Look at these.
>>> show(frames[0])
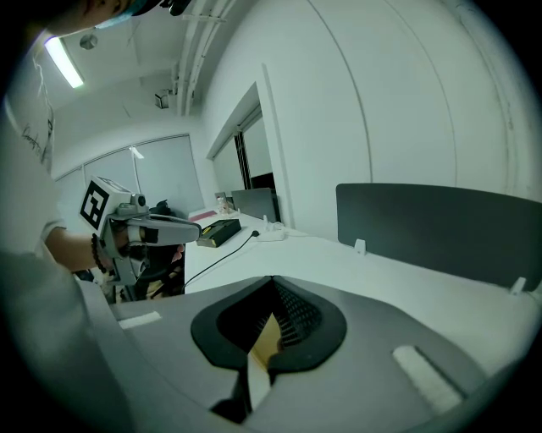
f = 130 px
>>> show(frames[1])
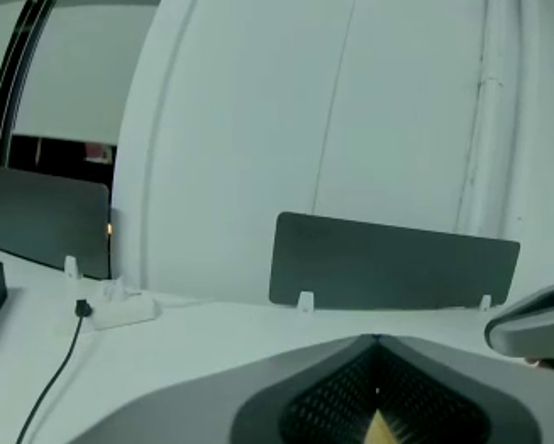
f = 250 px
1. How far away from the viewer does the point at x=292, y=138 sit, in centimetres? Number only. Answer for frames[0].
63.5
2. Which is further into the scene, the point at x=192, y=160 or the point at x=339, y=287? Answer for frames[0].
point at x=192, y=160
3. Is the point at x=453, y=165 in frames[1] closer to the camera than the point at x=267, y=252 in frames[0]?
nope
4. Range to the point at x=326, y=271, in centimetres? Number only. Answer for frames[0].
37.4
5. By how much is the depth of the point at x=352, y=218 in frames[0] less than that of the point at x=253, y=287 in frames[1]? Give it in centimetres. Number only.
37.3
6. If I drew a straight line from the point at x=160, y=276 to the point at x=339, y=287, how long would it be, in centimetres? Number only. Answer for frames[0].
154.1
